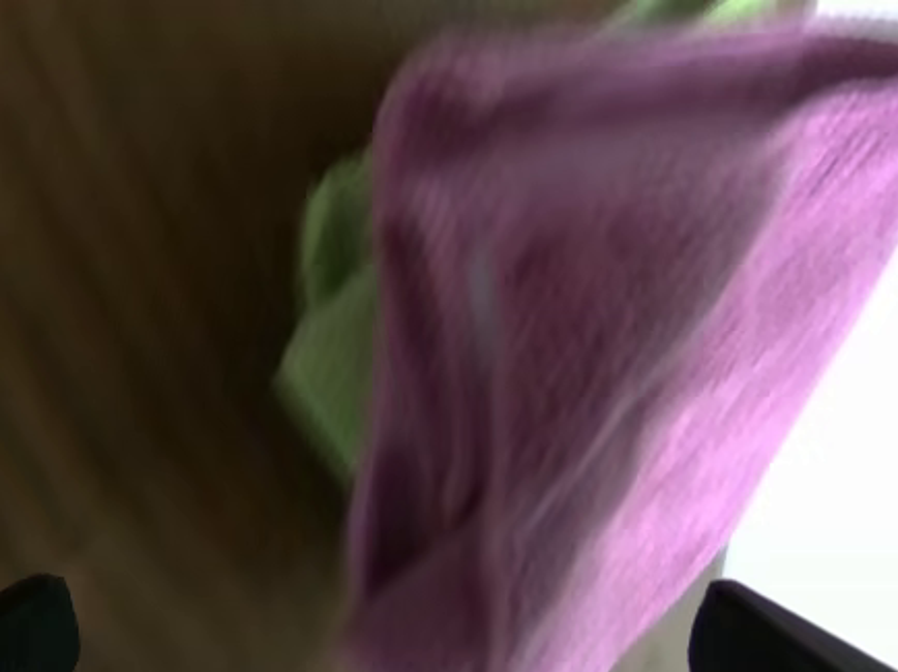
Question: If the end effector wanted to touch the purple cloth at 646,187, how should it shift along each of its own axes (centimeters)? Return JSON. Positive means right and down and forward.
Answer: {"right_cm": 4.2, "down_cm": -5.2, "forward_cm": 3.5}

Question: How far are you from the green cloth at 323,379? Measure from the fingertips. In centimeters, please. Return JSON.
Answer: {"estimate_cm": 4.3}

